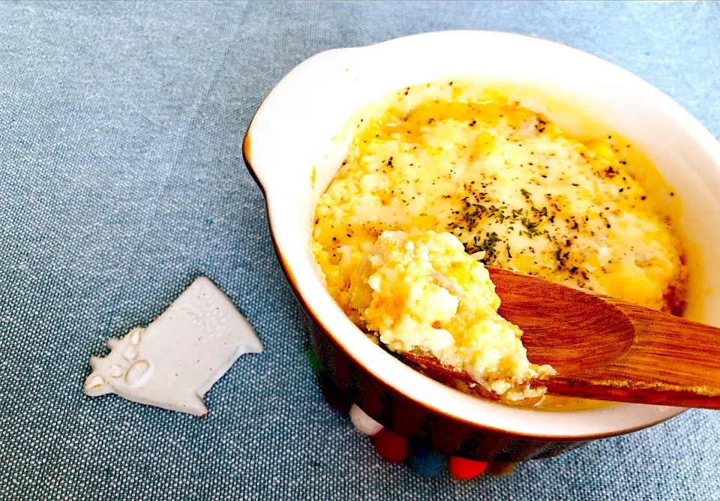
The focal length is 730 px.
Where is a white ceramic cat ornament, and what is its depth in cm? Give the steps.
Pixel: (176, 352)
Endpoints: (92, 396), (244, 318)
Size in the image = sqrt((244 - 92)^2 + (396 - 318)^2) = 171 px
True size ≈ 4.9 cm
Depth = focal length * true size / size in the image = 730 * 4.9 / 171 = 20.9 cm
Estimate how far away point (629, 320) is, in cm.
15.6
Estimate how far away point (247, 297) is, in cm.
22.4
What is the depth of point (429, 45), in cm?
20.1
